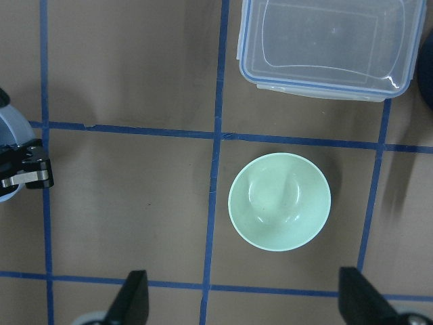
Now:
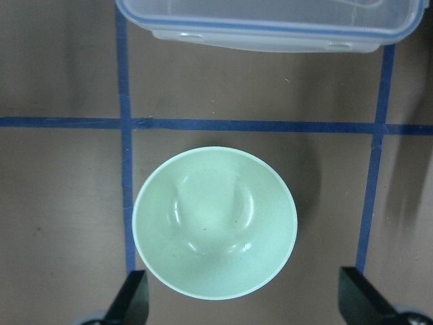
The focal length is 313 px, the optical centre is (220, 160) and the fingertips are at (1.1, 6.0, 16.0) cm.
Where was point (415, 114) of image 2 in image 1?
[403, 138]
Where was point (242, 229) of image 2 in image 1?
[289, 209]
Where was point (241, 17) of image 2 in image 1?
[309, 80]
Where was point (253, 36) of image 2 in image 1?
[314, 91]
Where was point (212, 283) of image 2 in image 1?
[271, 241]
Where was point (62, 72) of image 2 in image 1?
[179, 101]
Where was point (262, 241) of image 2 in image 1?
[305, 216]
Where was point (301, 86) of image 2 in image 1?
[332, 117]
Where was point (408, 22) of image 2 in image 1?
[401, 88]
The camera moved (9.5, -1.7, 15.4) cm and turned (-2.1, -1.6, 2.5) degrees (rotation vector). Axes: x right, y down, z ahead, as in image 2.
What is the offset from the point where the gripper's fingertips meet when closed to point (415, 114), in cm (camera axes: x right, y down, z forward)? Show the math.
In image 1: (403, 138)
Lens distortion: small
Without the rotation = (403, 138) rotated by (2.1, 1.6, -2.5) degrees = (414, 118)
Disparity in y = 118 - 114 = 4 px, too small to triangulate
Depth by eye ≈ 28.8 cm
Right of the camera = (x - centre x) * depth / focal length = (415 - 220) * 28.8 / 313 = 17.9 cm
Down from the camera = (y - centre y) * depth / focal length = (114 - 160) * 28.8 / 313 = -4.2 cm
Offset = (right, down, depth) - fingertips = (17.9, -4.2, 28.8) - (1.1, 6.0, 16.0) = (16.8, -10.2, 12.8) cm
Would closing now pinch that exact spot? no
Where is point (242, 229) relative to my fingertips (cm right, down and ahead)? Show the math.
In image 1: (289, 209)
Lens distortion: small
Without the rotation = (289, 209) rotated by (2.1, 1.6, -2.5) degrees = (300, 194)
Disparity in x = 300 - 242 = 58 px
Pixels from centre = 300 - 220 = 80 px
Depth = (focal length * move right - pixels from centre * move ahead) / disparity = (313 * 9.5 - 80 * 15.4) / 58 = (2973.5 - 1232) / 58 = 1741.5 / 58 = 30.0 cm
Right of the camera = (x - centre x) * depth / focal length = (242 - 220) * 30.0 / 313 = 2.1 cm
Down from the camera = (y - centre y) * depth / focal length = (229 - 160) * 30.0 / 313 = 6.6 cm
Offset = (right, down, depth) - fingertips = (2.1, 6.6, 30.0) - (1.1, 6.0, 16.0) = (1.0, 0.6, 14.0) cm
Would closing now pinch that exact spot? no
